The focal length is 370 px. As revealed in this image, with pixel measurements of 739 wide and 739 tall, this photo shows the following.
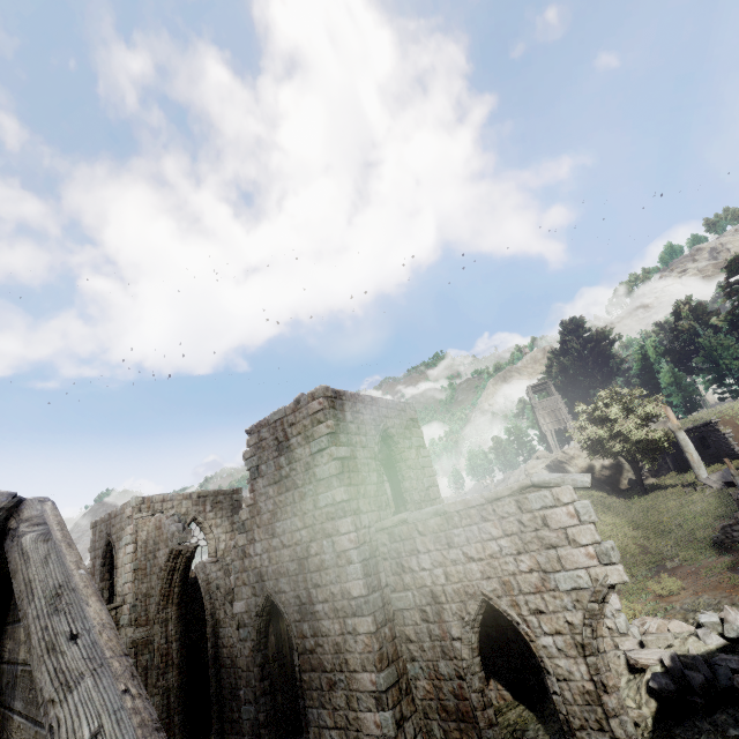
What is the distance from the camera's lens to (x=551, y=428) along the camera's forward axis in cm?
4488

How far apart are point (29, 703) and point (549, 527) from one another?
8.90m

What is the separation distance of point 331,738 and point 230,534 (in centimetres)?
1338

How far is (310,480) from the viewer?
11836 millimetres

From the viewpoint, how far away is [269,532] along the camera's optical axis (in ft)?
41.2

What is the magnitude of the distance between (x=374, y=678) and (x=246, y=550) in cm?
607

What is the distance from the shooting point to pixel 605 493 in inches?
1058

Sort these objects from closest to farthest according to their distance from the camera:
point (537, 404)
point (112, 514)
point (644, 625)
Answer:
1. point (644, 625)
2. point (112, 514)
3. point (537, 404)

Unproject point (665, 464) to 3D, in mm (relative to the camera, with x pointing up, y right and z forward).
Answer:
(-7416, 23057, 28766)

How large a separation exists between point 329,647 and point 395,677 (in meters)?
1.96

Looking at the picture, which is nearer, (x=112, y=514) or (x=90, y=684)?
(x=90, y=684)

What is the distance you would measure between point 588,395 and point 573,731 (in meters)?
55.2

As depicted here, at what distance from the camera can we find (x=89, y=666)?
7.28 ft

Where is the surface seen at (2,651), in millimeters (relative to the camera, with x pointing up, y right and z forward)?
(-3029, -3934, 3965)

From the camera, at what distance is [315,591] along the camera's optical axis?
10.9 metres

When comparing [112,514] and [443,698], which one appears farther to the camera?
[112,514]

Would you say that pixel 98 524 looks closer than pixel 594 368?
Yes

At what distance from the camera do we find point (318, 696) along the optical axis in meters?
10.2

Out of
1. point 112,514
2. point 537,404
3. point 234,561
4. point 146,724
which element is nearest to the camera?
point 146,724

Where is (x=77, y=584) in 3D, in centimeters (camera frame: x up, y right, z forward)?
(-166, -225, 285)

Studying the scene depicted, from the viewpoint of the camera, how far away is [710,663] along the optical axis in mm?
8016

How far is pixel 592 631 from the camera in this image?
770cm

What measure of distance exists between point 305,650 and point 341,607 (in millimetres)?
1972
